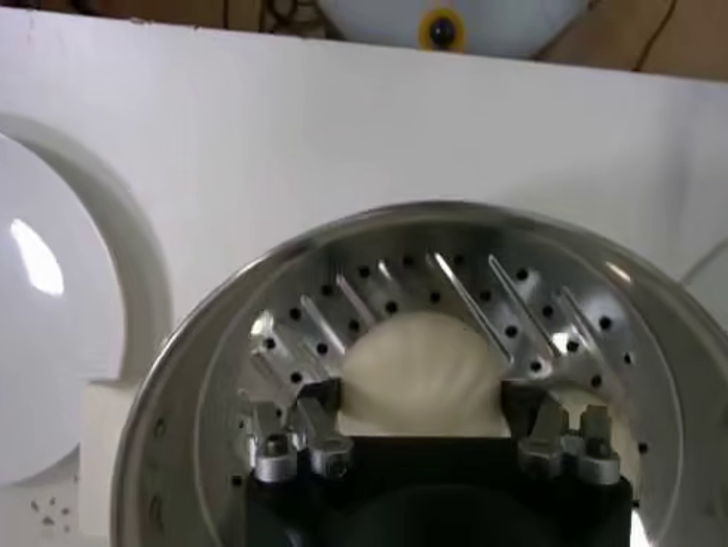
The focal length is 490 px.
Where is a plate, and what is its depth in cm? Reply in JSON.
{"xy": [21, 312], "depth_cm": 42.2}
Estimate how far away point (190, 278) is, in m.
0.42
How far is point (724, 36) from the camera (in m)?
1.00
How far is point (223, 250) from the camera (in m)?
0.42
